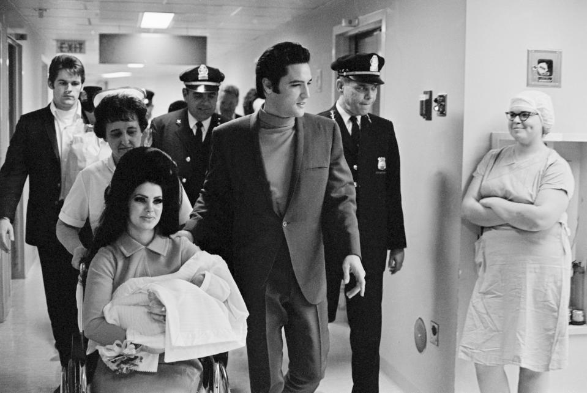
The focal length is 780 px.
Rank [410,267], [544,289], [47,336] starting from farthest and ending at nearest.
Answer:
[47,336] > [410,267] > [544,289]

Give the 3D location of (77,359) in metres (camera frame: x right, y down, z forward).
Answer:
(-0.69, 0.52, 2.48)

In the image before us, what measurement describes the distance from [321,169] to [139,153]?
0.72 metres

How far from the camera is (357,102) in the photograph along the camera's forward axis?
12.6 feet

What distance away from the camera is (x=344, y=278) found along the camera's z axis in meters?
2.88

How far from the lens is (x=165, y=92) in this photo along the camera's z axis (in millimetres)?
17734

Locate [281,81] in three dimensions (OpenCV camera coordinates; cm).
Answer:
(-4, -43, 293)

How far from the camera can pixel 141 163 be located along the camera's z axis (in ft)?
8.55

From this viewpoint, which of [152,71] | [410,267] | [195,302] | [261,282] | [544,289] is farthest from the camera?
[152,71]

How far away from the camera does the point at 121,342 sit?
7.83 ft

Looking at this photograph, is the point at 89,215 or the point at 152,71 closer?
the point at 89,215

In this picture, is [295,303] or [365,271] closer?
[295,303]

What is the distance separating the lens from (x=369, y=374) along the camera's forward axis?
389 centimetres

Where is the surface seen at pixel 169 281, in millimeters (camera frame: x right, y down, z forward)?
(-385, 264, 2402)

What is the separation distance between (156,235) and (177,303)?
40cm

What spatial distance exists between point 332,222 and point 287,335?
47 cm

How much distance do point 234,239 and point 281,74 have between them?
67 centimetres

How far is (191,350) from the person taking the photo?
2.34 metres

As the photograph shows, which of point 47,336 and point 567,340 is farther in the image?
point 47,336

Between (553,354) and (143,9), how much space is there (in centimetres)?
493

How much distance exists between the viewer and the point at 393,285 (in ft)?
15.9

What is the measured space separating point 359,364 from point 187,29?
5542mm

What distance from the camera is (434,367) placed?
163 inches
